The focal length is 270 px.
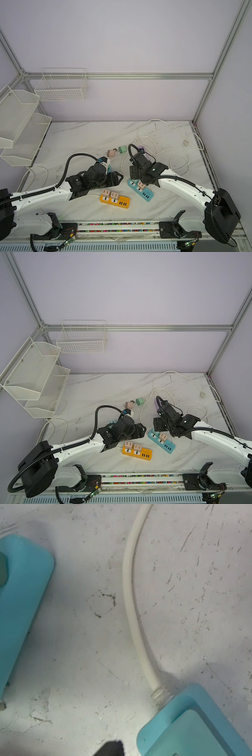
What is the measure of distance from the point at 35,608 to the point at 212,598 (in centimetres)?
14.1

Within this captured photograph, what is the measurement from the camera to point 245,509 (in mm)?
190

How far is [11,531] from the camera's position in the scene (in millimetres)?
282

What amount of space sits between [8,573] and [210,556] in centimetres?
14.6

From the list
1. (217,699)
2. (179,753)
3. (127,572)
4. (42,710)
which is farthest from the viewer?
(42,710)

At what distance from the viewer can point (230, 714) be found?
19.3 centimetres

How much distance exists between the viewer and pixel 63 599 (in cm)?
25.7

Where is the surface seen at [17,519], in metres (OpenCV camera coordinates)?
(-0.091, -0.094, 0.280)

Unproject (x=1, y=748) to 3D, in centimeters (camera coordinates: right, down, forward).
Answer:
(-9.1, 8.7, 27.6)

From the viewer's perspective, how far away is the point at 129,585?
22.9cm

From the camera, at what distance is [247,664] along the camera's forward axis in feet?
0.617

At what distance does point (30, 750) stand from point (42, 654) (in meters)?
0.071

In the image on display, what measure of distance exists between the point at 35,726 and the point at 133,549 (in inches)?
6.08

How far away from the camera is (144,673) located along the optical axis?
0.224 metres

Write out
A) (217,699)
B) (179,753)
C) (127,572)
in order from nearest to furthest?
(179,753)
(217,699)
(127,572)

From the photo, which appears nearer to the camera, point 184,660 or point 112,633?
point 184,660

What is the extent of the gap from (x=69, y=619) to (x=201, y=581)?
0.113 m

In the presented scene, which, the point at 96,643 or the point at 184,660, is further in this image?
the point at 96,643

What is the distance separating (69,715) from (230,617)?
5.80 inches

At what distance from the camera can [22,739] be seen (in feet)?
0.879

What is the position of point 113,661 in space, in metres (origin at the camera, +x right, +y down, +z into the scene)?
(-0.007, 0.022, 0.235)

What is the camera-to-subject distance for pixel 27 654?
0.269 m

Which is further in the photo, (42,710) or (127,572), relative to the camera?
(42,710)
